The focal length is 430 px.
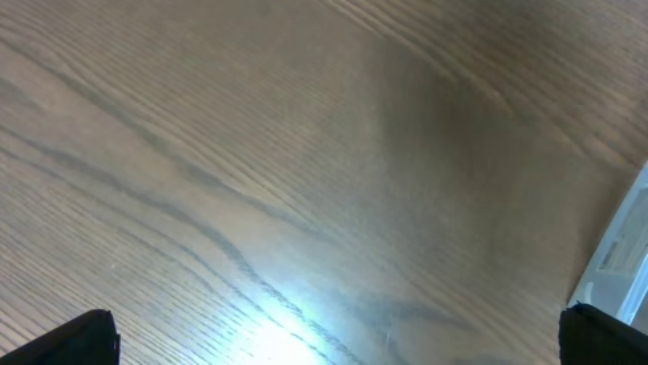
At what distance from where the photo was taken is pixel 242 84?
1.325ft

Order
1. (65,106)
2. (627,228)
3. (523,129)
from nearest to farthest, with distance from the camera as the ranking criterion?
(627,228)
(523,129)
(65,106)

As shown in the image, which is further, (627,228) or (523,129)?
(523,129)

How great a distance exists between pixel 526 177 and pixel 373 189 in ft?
0.451

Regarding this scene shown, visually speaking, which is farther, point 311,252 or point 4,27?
point 4,27

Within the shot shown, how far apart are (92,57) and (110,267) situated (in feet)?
0.647

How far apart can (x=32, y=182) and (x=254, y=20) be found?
0.830ft

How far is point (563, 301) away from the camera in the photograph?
0.362 metres

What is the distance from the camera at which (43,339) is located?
80 millimetres

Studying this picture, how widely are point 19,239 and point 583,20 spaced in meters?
0.558

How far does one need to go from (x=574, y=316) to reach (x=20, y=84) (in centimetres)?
49.1

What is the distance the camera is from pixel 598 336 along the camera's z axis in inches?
3.11

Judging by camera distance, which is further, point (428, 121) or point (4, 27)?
point (4, 27)

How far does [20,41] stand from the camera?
0.426m

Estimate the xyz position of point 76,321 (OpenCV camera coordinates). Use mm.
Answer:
(-48, 27, 87)

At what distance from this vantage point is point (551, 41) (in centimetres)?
38.4

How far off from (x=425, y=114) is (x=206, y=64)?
0.209 meters

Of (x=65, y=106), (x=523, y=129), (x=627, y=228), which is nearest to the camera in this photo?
(x=627, y=228)

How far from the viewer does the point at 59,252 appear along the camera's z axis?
403 millimetres

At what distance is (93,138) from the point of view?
0.411 metres

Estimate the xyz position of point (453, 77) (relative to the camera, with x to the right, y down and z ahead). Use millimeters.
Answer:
(120, -97, 388)

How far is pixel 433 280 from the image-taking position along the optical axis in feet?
1.223

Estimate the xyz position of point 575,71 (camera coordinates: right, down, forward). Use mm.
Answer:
(233, -103, 380)
